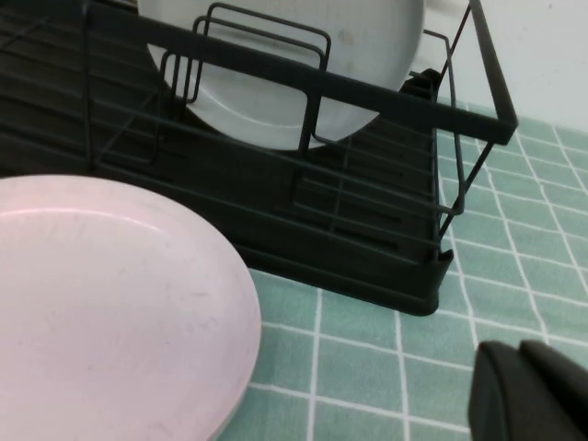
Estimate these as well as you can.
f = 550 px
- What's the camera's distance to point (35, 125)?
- Roughly 39 centimeters from the viewpoint.
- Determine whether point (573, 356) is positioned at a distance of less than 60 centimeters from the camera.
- yes
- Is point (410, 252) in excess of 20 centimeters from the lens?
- yes
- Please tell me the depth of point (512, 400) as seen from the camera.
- The camera is 9 centimeters from point (512, 400).
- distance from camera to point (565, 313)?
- The depth is 40 centimeters.
